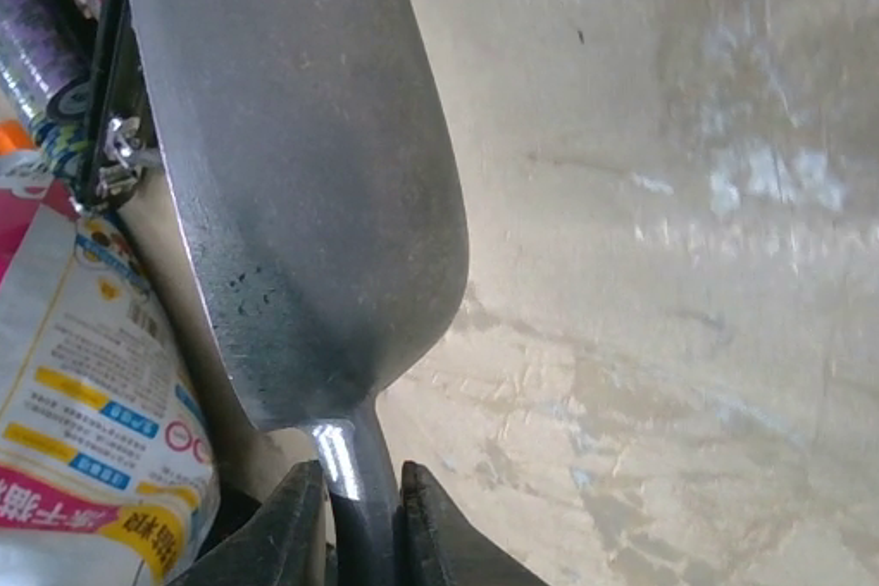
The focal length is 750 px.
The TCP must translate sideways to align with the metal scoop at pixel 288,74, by 9 millimetres left.
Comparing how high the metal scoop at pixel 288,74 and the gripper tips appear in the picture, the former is higher.
